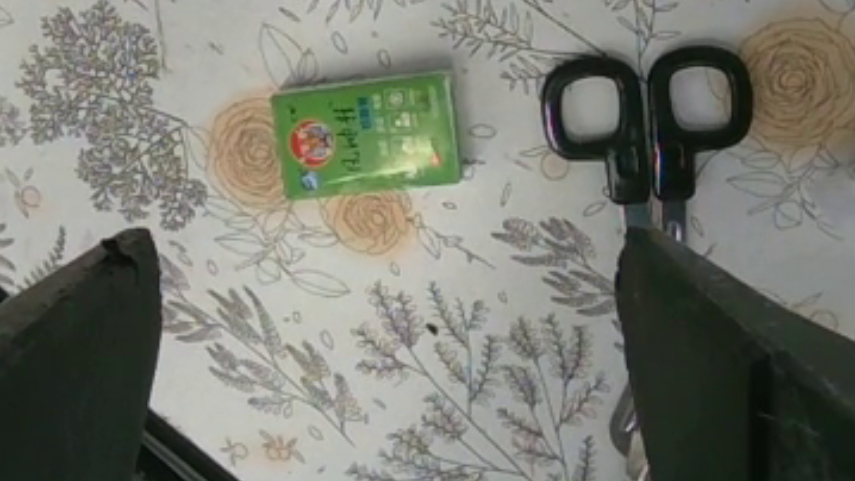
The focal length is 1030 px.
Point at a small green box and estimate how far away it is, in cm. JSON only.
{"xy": [365, 132], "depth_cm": 32.4}
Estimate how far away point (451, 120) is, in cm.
32.0
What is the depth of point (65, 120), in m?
0.364
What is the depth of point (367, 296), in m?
0.355
